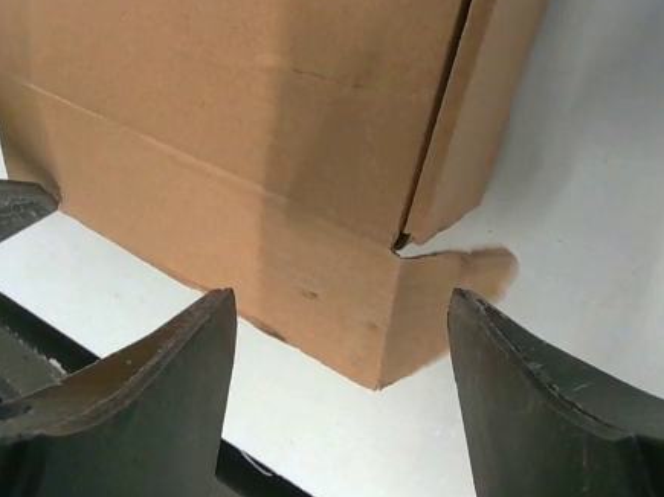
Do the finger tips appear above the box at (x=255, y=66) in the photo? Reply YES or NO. NO.
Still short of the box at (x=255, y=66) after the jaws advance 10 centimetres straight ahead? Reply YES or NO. NO
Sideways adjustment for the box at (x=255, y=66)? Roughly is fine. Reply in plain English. 2 centimetres to the left or so.
